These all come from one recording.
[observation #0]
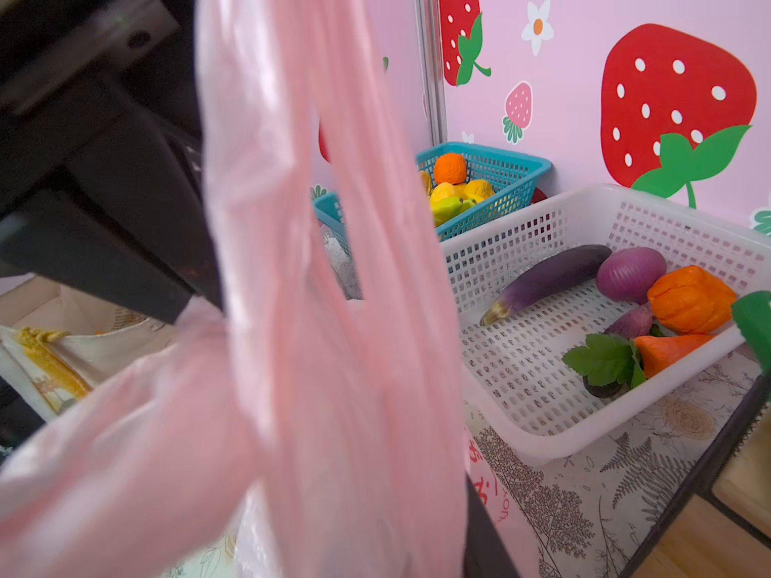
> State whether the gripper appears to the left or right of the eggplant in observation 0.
left
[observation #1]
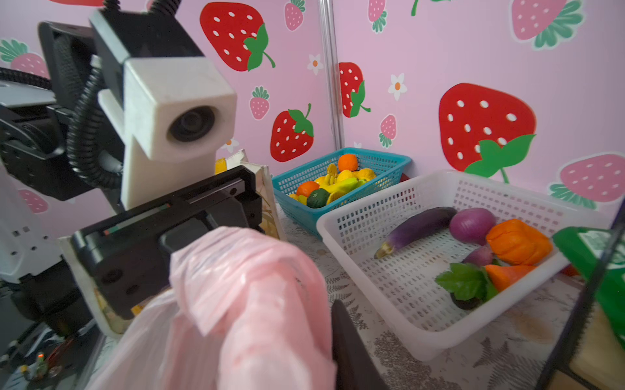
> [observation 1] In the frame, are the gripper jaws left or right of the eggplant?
left
